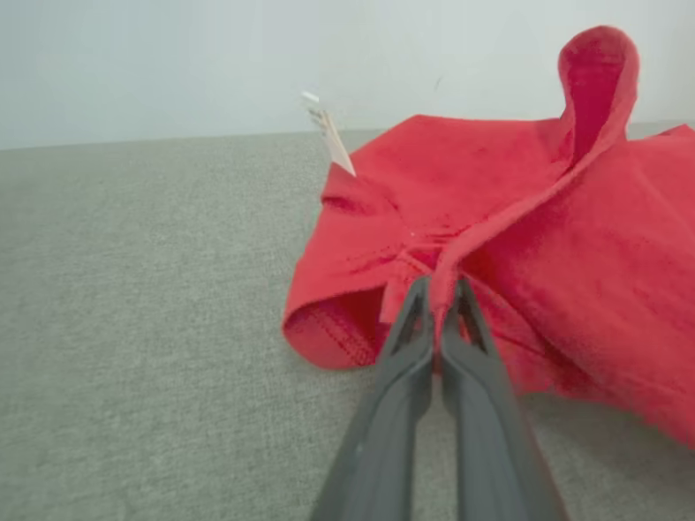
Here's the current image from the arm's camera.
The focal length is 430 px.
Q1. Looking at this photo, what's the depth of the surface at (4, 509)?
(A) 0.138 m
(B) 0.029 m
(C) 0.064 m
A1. A

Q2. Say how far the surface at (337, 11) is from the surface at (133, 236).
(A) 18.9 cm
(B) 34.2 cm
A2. B

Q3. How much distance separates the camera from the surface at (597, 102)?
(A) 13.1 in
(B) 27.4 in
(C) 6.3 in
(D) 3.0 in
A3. C

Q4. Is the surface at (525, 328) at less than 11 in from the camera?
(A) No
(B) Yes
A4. B

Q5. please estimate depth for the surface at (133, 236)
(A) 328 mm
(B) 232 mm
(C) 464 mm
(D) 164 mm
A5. B

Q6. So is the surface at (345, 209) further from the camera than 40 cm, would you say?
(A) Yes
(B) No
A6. B

